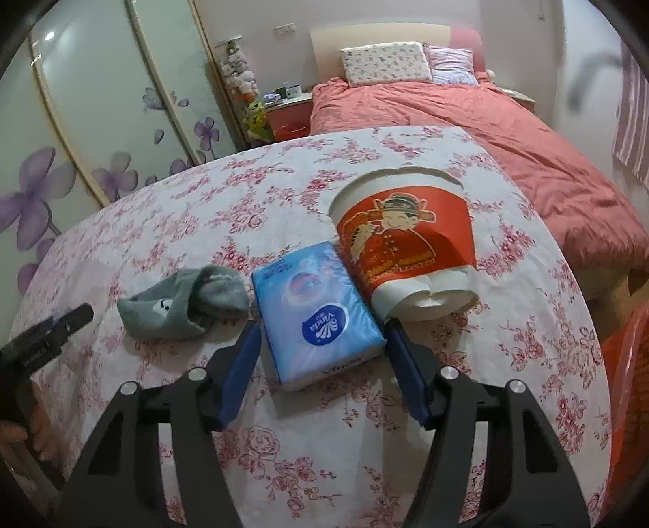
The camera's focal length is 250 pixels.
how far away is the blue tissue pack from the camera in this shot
~11.8 centimetres
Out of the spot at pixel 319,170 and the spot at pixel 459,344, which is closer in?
the spot at pixel 459,344
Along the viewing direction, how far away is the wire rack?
I don't see any wire rack in this image.
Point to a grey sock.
183,303
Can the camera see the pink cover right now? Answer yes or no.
yes
